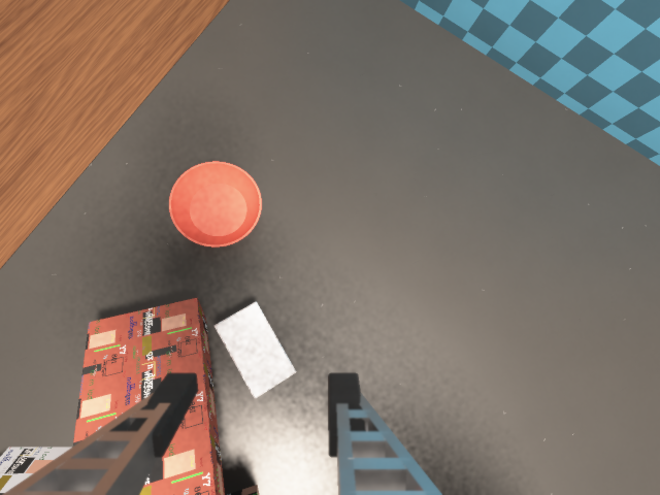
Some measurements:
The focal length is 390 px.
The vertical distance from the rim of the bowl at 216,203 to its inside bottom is 0.020 m.
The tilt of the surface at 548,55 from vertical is 0 deg.
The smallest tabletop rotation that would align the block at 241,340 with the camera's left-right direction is 59 deg.
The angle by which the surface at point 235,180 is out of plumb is 38 deg.
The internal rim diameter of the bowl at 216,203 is 0.085 m.
